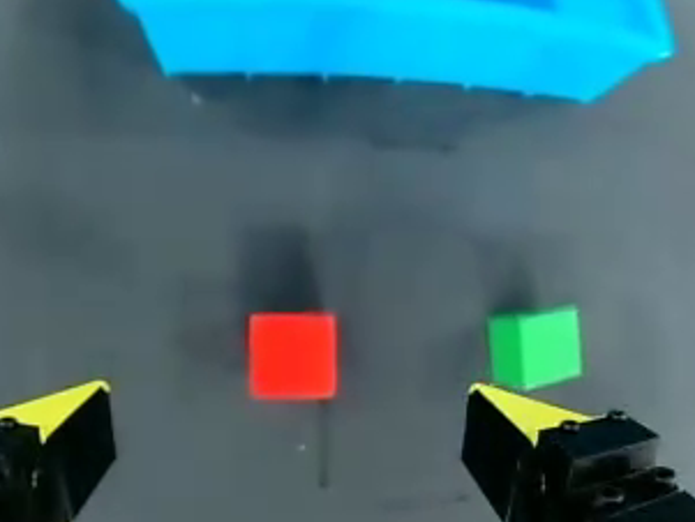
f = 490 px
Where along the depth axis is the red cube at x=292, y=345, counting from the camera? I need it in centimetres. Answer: 16.7 centimetres.
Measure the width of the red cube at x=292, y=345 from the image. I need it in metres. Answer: 0.030 metres.
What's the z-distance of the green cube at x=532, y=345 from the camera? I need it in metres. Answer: 0.172 metres.
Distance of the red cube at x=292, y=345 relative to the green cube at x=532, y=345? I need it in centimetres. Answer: 9.6 centimetres.
